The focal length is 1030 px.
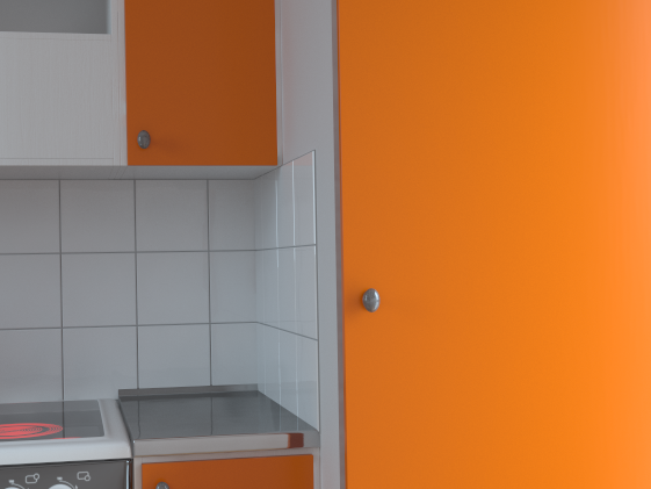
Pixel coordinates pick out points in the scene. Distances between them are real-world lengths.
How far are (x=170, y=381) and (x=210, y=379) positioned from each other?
105 mm

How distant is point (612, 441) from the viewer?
184 centimetres

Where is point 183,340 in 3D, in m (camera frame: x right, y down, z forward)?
(-0.36, 0.25, 2.62)

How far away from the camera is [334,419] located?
1.90 metres

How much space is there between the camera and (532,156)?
1.83 meters

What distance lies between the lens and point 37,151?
221 cm

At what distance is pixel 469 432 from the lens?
180cm

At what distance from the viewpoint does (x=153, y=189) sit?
2608mm

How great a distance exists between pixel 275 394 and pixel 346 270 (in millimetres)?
740

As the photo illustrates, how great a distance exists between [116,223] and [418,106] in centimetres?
106

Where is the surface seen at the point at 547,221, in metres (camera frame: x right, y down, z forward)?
(0.39, -0.04, 1.83)

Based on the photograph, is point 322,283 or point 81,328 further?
point 81,328

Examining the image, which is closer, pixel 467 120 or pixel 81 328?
pixel 467 120

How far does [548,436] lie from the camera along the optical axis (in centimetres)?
182

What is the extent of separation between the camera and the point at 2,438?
1.96m

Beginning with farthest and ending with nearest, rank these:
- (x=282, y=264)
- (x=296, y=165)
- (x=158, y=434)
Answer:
(x=282, y=264), (x=296, y=165), (x=158, y=434)

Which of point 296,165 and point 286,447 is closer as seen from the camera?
point 286,447

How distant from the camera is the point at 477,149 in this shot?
1.81m

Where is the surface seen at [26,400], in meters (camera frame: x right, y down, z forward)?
(-0.74, 0.39, 2.52)

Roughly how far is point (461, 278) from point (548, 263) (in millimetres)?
159

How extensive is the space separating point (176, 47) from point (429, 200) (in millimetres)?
786

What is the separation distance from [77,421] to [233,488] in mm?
418

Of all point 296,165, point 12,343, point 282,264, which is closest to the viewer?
point 296,165
